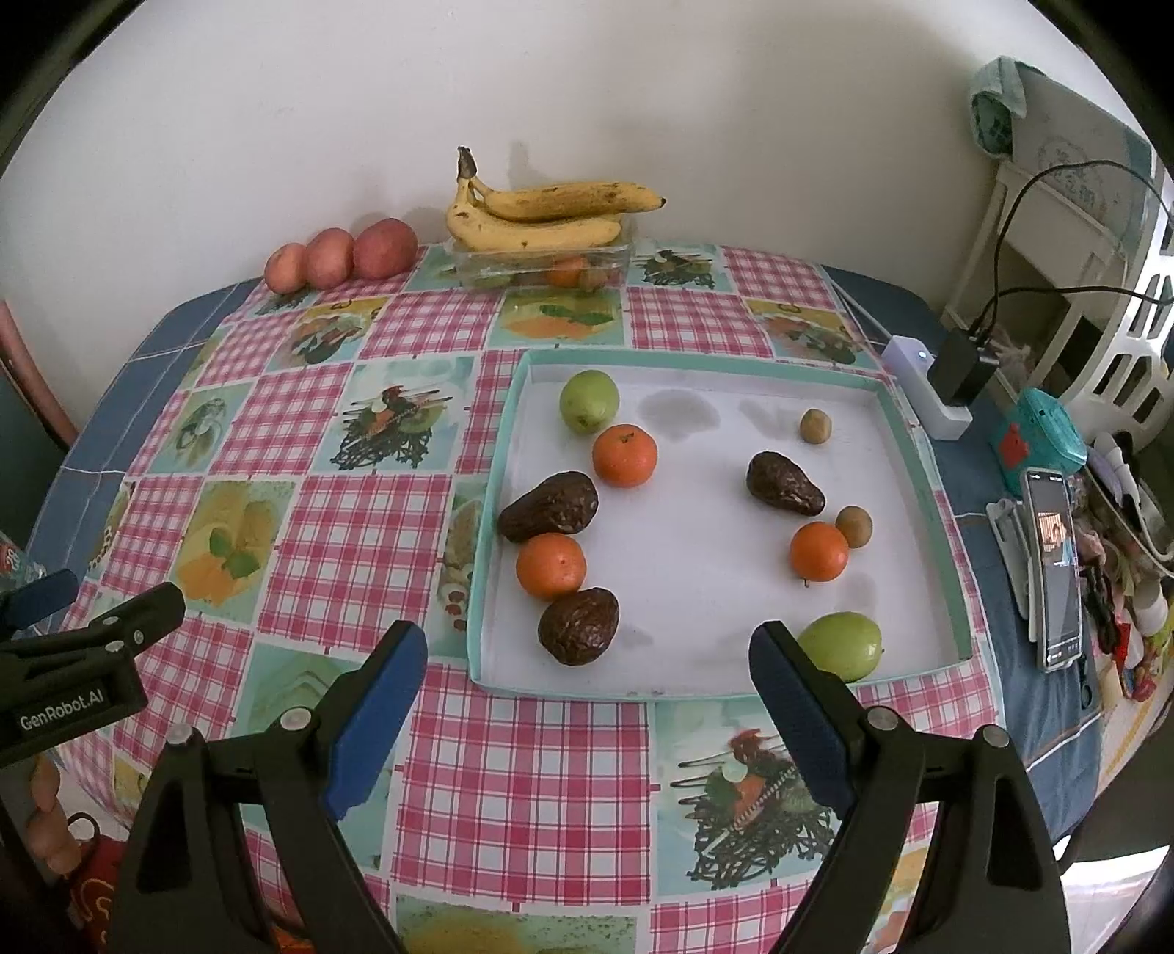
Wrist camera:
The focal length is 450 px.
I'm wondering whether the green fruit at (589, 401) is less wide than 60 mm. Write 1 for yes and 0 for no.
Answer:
1
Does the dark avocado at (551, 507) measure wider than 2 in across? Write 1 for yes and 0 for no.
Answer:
0
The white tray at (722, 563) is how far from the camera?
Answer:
Approximately 250 mm.
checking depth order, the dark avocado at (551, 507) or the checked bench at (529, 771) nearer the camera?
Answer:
The checked bench is the nearer one.
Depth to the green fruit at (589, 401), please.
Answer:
Roughly 273 mm from the viewpoint.
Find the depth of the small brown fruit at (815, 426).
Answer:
The depth is 285 mm.
